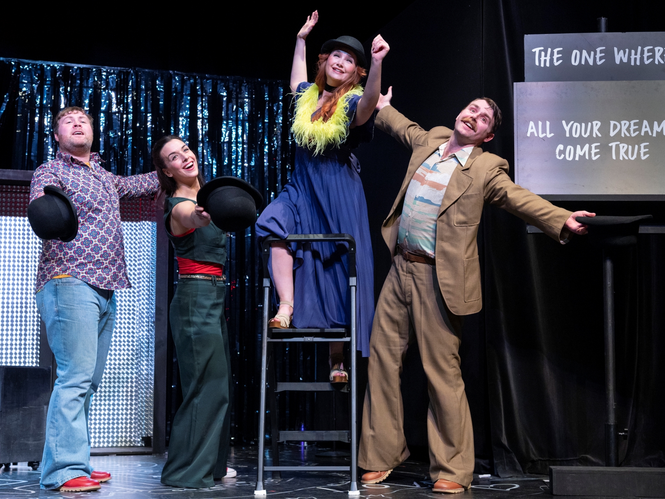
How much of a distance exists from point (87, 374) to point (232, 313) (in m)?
1.86

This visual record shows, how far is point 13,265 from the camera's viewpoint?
4.49m

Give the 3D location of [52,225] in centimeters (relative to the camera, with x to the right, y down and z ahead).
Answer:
(-108, -9, 284)

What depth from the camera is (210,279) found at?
10.8 feet

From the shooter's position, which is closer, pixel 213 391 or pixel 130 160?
pixel 213 391

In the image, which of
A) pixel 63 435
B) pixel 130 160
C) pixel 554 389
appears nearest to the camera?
pixel 63 435

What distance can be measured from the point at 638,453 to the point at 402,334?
1.39 metres

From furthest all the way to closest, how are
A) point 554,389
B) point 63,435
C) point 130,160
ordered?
point 130,160 > point 554,389 > point 63,435

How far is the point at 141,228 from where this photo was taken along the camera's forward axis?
4759 mm

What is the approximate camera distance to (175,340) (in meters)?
3.27

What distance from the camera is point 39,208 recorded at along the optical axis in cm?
286

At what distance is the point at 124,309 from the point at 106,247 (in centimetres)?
153

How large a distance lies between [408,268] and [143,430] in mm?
2222

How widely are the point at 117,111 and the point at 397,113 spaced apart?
207cm

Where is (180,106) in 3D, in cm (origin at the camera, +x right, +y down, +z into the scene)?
(-102, -96, 496)

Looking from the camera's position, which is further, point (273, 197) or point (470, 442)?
point (273, 197)

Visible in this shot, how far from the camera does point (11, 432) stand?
3.74m

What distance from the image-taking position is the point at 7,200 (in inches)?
179

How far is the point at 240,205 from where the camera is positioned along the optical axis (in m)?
2.76

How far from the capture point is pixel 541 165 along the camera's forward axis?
3.37 meters

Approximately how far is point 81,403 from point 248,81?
2776 mm

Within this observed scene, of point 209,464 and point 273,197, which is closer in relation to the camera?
point 209,464

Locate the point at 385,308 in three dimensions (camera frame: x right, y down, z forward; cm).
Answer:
(24, 27, 339)
